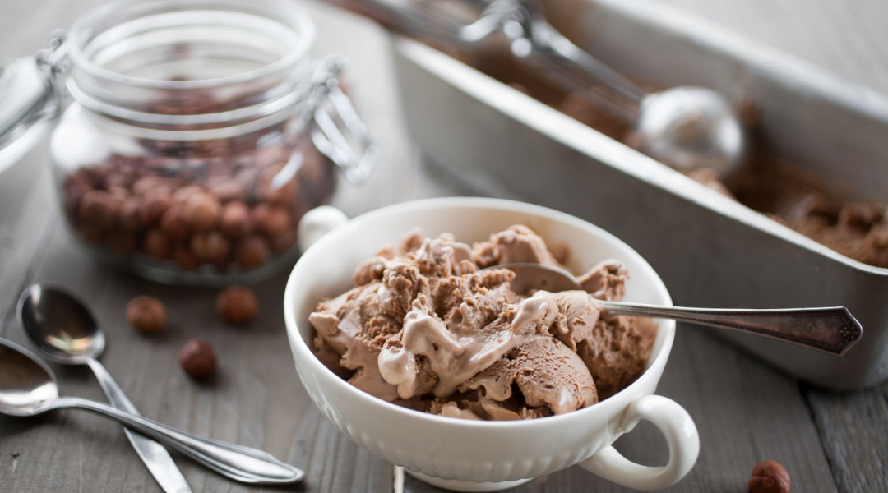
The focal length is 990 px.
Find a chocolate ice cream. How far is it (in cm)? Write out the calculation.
Pixel: (477, 332)
Opposite edges: (309, 318), (650, 345)
Apparent size = sqrt((650 - 309)^2 + (345 - 318)^2) = 342 px
True size: about 10.2 cm
Depth = focal length * true size / apparent size = 990 * 10.2 / 342 = 29.5 cm
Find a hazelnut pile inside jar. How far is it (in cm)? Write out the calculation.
Pixel: (198, 202)
Opposite edges: (67, 213), (331, 191)
Apparent size = sqrt((331 - 67)^2 + (213 - 191)^2) = 265 px
True size: about 10.1 cm
Depth = focal length * true size / apparent size = 990 * 10.1 / 265 = 37.7 cm
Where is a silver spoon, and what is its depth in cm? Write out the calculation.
Pixel: (754, 322)
Opposite edges: (492, 266), (857, 338)
Apparent size = sqrt((857 - 492)^2 + (338 - 266)^2) = 372 px
True size: about 10.5 cm
Depth = focal length * true size / apparent size = 990 * 10.5 / 372 = 27.9 cm
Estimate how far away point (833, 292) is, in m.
0.324
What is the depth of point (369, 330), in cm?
29.7
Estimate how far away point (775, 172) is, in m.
0.439
